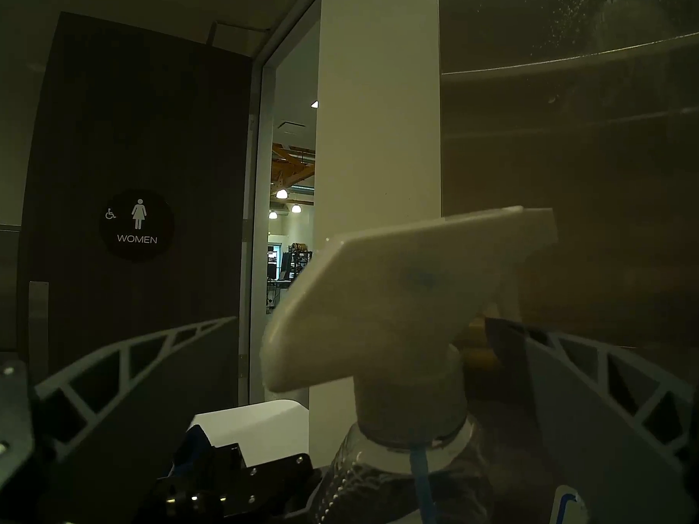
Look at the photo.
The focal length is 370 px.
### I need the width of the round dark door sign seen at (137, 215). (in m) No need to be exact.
0.3

